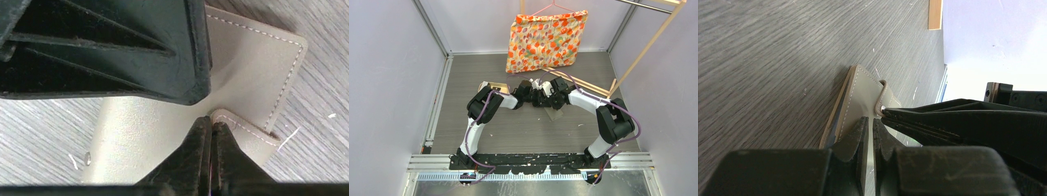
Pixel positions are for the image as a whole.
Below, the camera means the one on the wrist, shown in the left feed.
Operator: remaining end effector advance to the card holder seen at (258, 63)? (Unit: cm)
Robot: approximately 1.8 centimeters
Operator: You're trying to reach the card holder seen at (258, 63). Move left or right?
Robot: right
